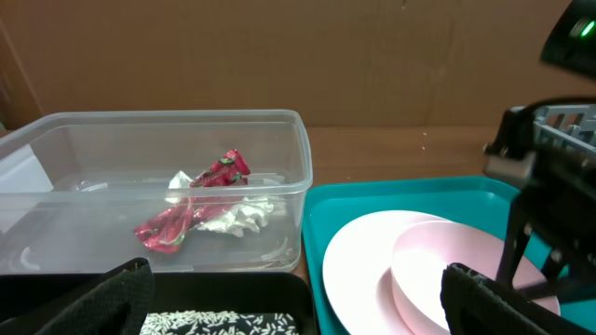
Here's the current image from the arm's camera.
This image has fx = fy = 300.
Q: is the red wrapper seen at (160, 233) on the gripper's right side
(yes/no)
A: No
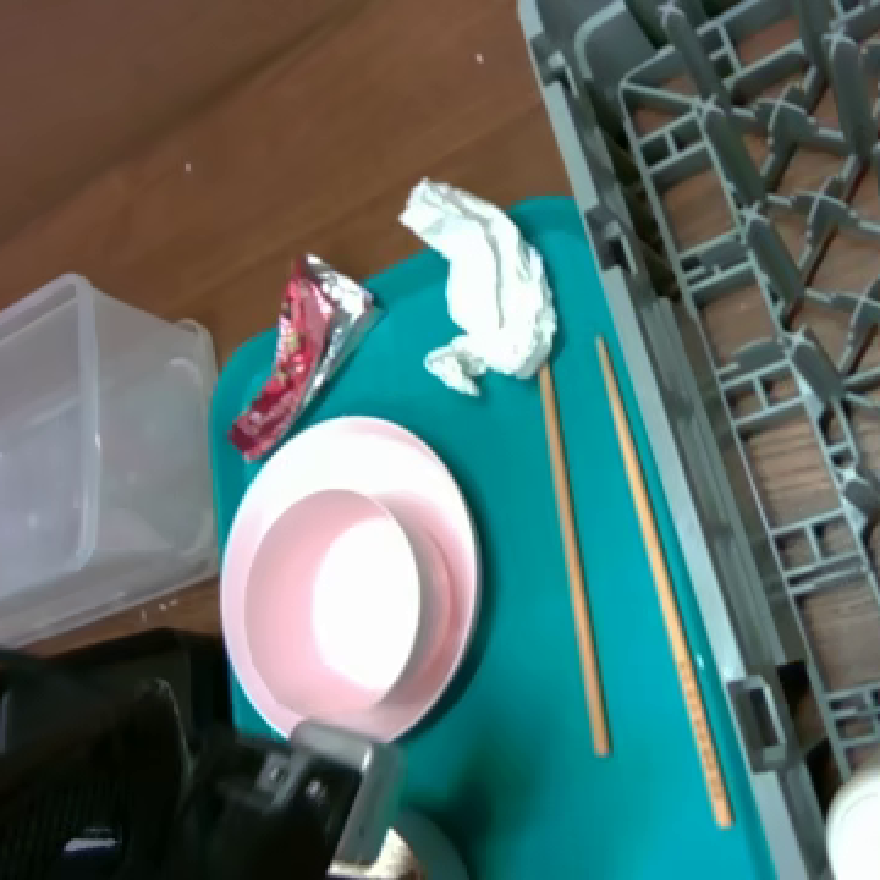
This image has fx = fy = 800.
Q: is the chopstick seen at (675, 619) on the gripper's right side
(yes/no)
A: Yes
